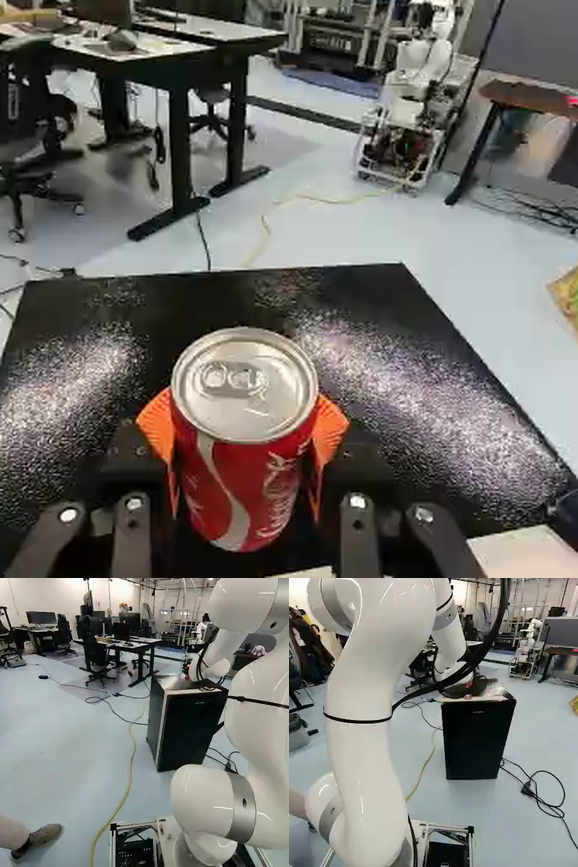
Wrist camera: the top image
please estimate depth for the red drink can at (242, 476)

about 14.3cm

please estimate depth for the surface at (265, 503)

about 15.9cm

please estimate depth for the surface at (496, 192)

about 318.7cm

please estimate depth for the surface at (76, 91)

about 395.1cm

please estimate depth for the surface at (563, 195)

about 303.3cm

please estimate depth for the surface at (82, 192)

about 235.8cm

